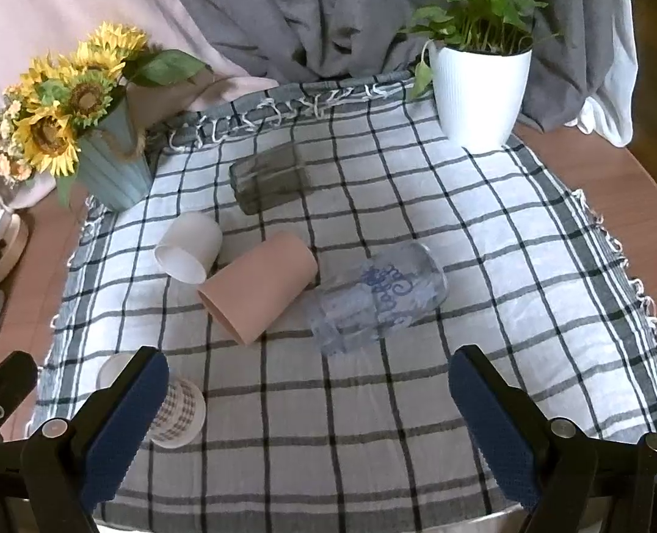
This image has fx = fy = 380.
distance between the spot at x=330, y=213 and the spot at x=484, y=90 (m) = 0.252
the spot at x=544, y=336 depth from viewpoint (m) = 0.320
the spot at x=484, y=90 distance from viewpoint (m) = 0.402
